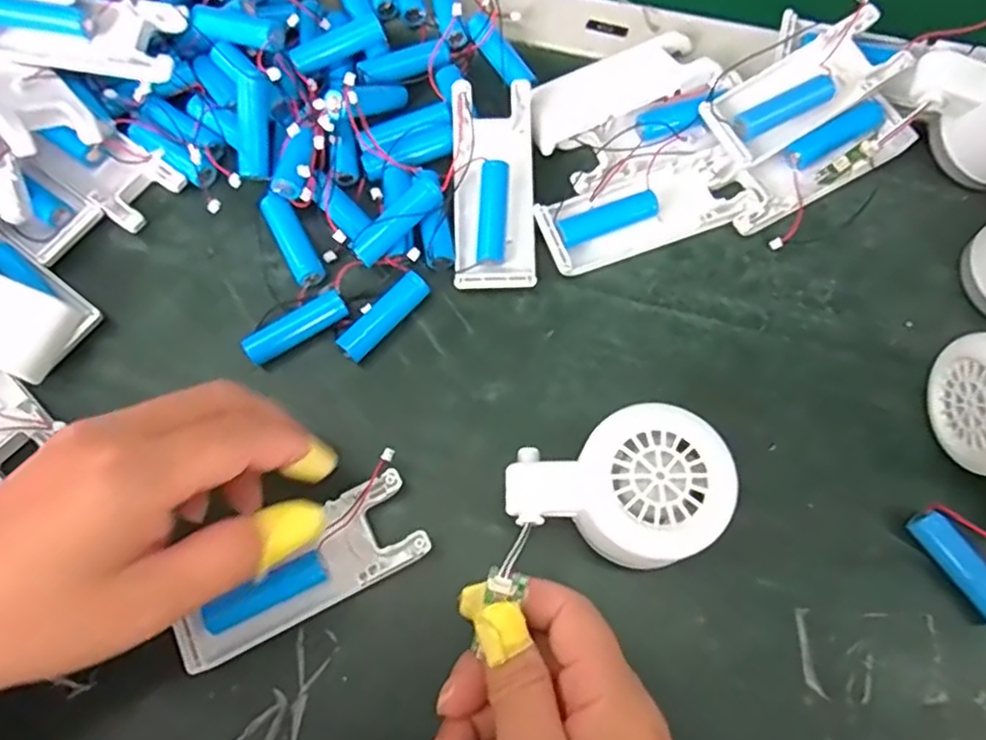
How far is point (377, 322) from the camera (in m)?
0.32
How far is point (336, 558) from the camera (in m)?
0.28
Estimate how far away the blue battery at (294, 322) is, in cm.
31.9
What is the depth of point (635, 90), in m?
0.35
